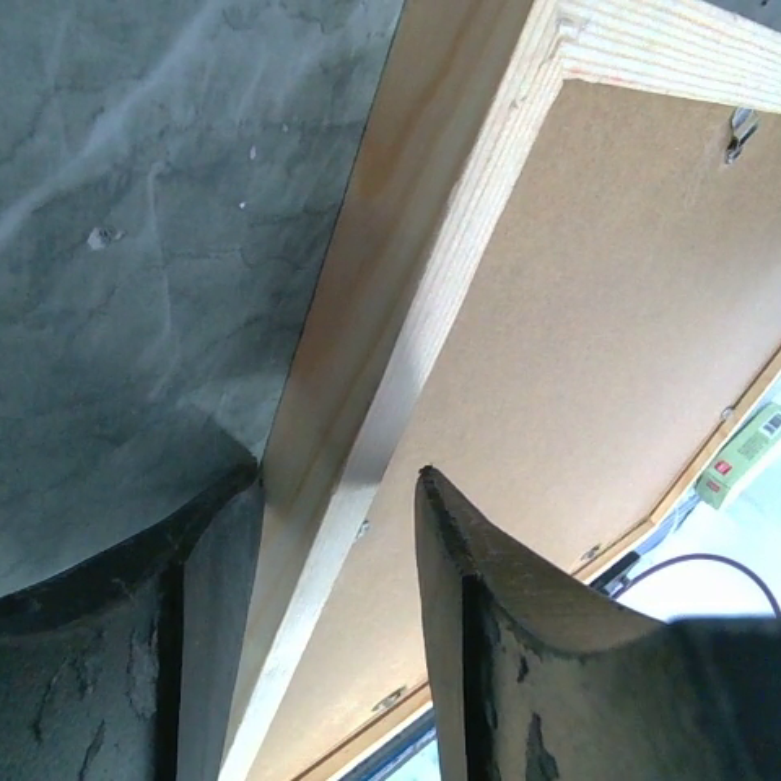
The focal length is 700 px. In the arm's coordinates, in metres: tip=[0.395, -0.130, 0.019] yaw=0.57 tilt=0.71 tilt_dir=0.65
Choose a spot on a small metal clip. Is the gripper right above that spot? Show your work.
Small metal clip: at (747, 126)
Where the gripper would land: (330, 477)
Gap right in the picture ≈ 0.140 m
Gap up in the picture ≈ 0.035 m
Picture right, in the arm's axes = (cos(yaw), sin(yaw)) = (cos(0.57), sin(0.57)) = (0.842, 0.540)
Picture up, in the arm's axes = (-sin(yaw), cos(yaw)) = (-0.540, 0.842)
Move = gap right × picture right + gap up × picture up = 0.140 × (0.842, 0.540) + 0.035 × (-0.540, 0.842) = (0.099, 0.105) m
Target = tip + move = (0.395, -0.130) + (0.099, 0.105) = (0.494, -0.025) m
Length of the move = √(0.099² + 0.105²) = 0.144 m
Lined up (within 0.02 m)? 0.144 ≥ 0.02, so no
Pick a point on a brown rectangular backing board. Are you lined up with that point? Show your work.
Brown rectangular backing board: at (664, 256)
Where the gripper would land: (330, 477)
Gap right in the picture ≈ 0.122 m
Gap up in the picture ≈ 0.000 m
Picture right, in the arm's axes = (cos(yaw), sin(yaw)) = (cos(0.57), sin(0.57)) = (0.842, 0.540)
Picture up, in the arm's axes = (-sin(yaw), cos(yaw)) = (-0.540, 0.842)
Move = gap right × picture right + gap up × picture up = 0.122 × (0.842, 0.540) + 0.000 × (-0.540, 0.842) = (0.103, 0.066) m
Target = tip + move = (0.395, -0.130) + (0.103, 0.066) = (0.498, -0.064) m
Length of the move = √(0.103² + 0.066²) = 0.122 m
Lined up (within 0.02 m)? 0.122 ≥ 0.02, so no
